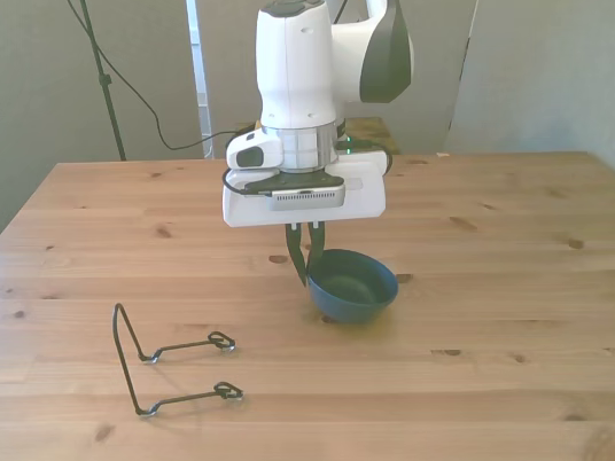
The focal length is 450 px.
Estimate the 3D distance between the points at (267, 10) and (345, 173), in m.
0.199
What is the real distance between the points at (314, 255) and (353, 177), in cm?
11.4
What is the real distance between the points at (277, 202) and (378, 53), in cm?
20.6
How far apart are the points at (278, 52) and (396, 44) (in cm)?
14.5
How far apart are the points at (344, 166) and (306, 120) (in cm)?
8.0
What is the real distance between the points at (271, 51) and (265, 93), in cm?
4.6
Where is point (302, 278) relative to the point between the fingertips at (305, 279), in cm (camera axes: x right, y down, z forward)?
-0.6, -0.4, -1.3
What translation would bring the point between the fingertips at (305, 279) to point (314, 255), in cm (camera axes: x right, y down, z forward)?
0.9, -3.6, -2.6
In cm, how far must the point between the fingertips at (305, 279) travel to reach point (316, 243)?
6.1
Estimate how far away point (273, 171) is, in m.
0.519
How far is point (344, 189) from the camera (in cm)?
53.0
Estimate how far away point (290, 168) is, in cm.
51.1
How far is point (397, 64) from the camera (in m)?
0.509
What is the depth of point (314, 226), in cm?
55.6
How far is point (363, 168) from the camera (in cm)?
52.0
